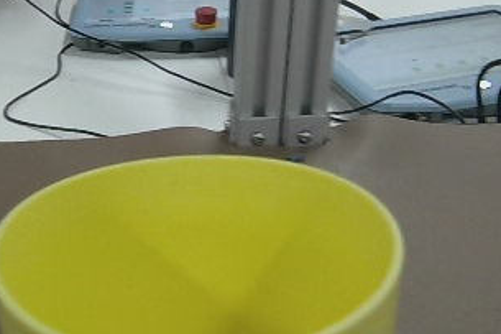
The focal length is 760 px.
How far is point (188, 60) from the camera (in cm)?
88.8
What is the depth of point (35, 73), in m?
0.868
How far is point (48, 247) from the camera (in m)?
0.152
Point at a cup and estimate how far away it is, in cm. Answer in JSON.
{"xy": [199, 303], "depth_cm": 16.6}
